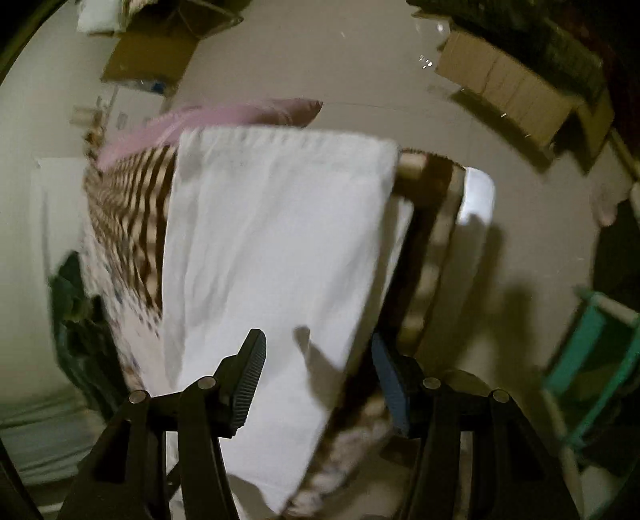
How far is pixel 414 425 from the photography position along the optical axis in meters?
0.058
